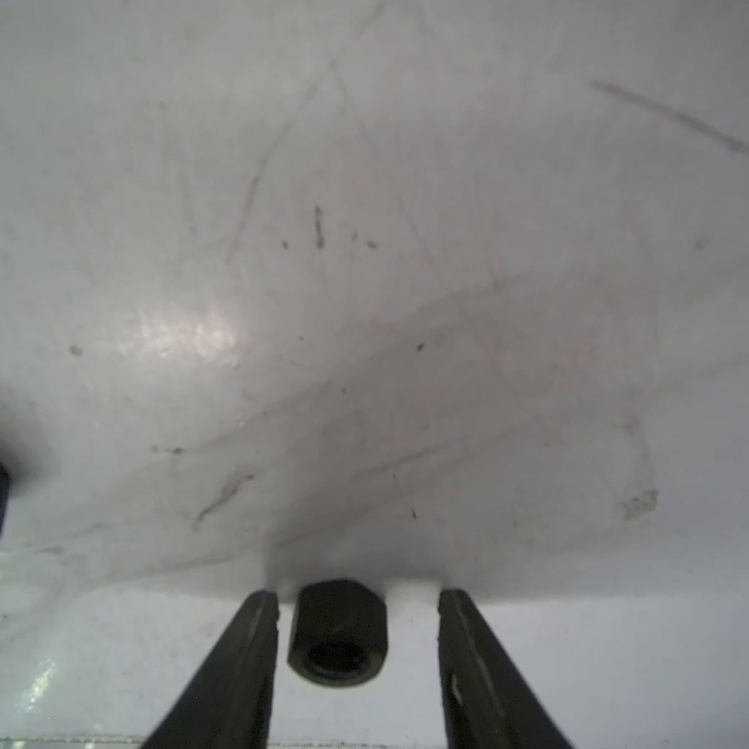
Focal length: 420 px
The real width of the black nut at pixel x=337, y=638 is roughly 2.1 centimetres.
